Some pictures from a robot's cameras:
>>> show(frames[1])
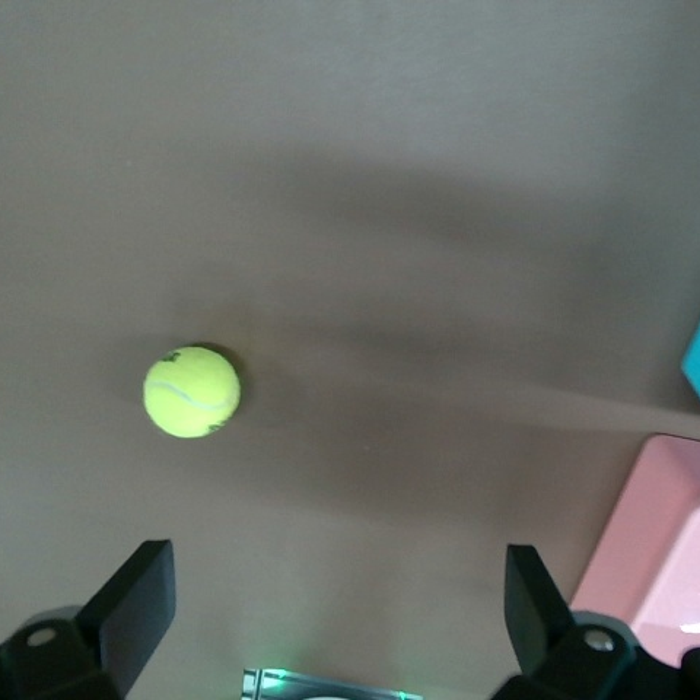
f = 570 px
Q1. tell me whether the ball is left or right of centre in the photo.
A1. left

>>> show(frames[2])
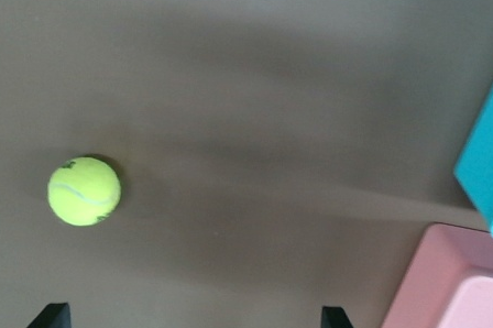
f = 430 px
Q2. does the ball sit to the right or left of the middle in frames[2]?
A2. left

